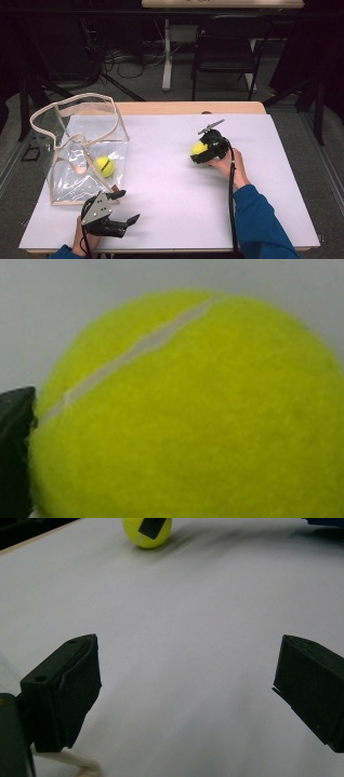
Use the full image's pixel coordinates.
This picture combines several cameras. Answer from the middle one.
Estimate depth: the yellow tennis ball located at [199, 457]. 6.5 centimeters.
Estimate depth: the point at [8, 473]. 7.6 centimeters.
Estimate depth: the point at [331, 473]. 7.0 centimeters.
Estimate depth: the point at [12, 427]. 7.8 centimeters.
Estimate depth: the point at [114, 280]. 14.4 centimeters.
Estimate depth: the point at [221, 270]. 14.5 centimeters.
